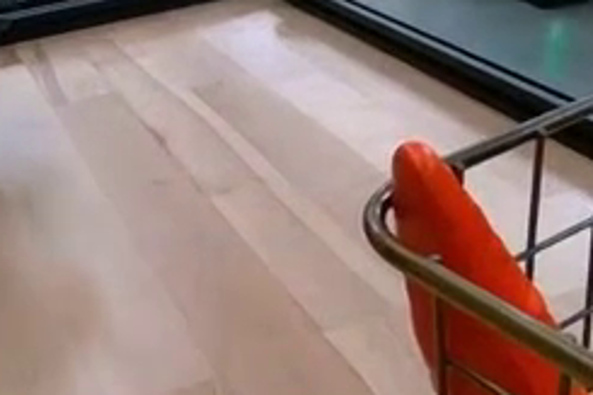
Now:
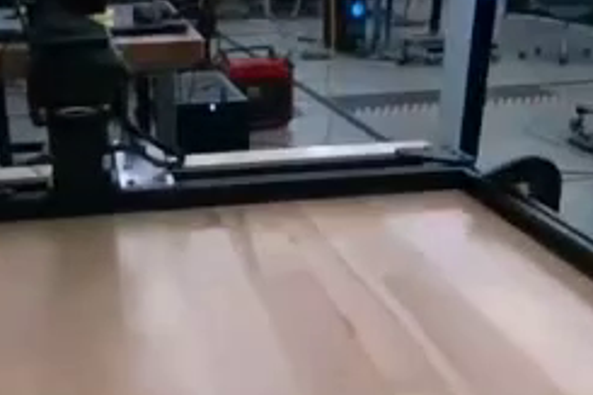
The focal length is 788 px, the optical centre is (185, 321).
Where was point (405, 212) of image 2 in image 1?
[211, 21]
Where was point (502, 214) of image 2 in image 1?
[308, 10]
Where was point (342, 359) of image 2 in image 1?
[156, 173]
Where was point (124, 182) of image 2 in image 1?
out of view
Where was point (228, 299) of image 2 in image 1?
[33, 133]
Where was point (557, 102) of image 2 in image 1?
out of view
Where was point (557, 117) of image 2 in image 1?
out of view
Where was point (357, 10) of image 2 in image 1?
out of view
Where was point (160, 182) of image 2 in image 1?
out of view
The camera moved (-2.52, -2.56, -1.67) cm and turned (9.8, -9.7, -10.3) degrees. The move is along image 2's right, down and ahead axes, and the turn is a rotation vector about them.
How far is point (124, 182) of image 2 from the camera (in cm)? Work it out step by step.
In image 1: out of view, so can't triangulate
Depth ≈ 75.5 cm
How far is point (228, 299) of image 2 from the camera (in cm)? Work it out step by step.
In image 1: (33, 133)
Lens distortion: small
Corrected for the turn = (33, 133) rotated by (-9.8, 9.7, 10.3) degrees = (193, 261)
Parallax in y = 261 − 299 = -38 px
Pixels from centre = 261 − 321 = -60 px
Depth = (focal length × move down − pixels from centre × move ahead) ÷ parallax = (788 × (-2.56) − (-60) × (-1.67)) ÷ (-38) = (-2017.28 − 100.2) ÷ (-38) = -2117.48 ÷ (-38) = 55.7 cm
